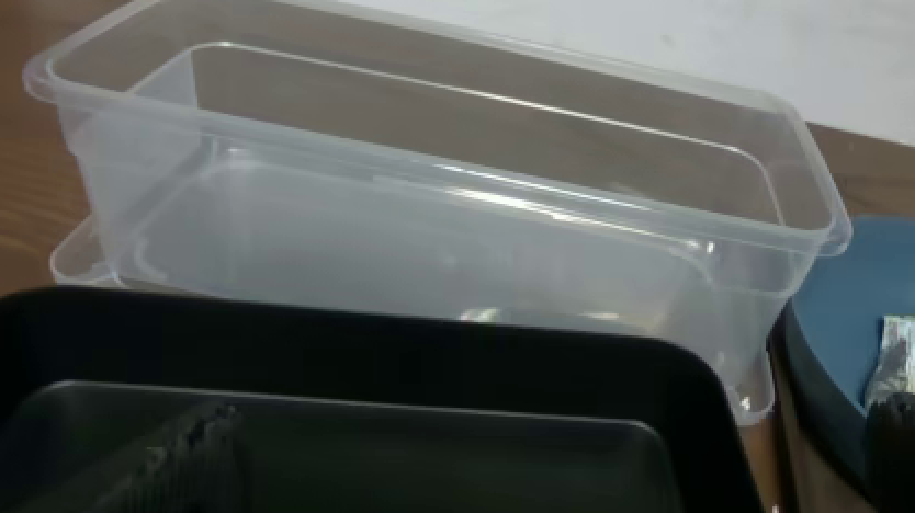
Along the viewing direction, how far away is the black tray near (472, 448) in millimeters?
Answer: 279 millimeters
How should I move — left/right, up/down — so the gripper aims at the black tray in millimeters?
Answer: left by 31 millimeters, then down by 143 millimeters
